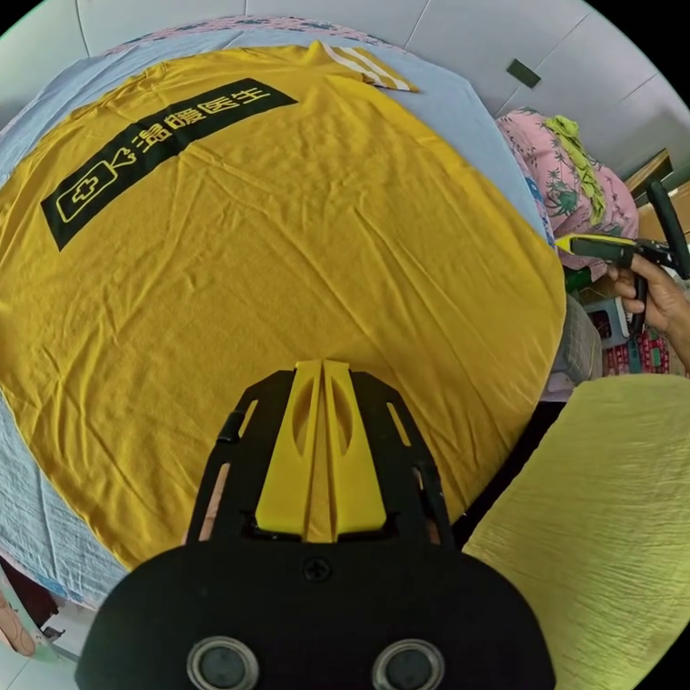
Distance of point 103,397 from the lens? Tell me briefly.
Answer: Point 103,397 sits 0.17 meters from the camera.
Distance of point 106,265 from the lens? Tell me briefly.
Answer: Point 106,265 sits 0.19 meters from the camera.
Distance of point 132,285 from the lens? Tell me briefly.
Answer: Point 132,285 sits 0.19 meters from the camera.
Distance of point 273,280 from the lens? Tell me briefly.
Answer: Point 273,280 sits 0.24 meters from the camera.
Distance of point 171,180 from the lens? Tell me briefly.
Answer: Point 171,180 sits 0.23 meters from the camera.
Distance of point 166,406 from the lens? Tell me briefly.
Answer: Point 166,406 sits 0.19 meters from the camera.
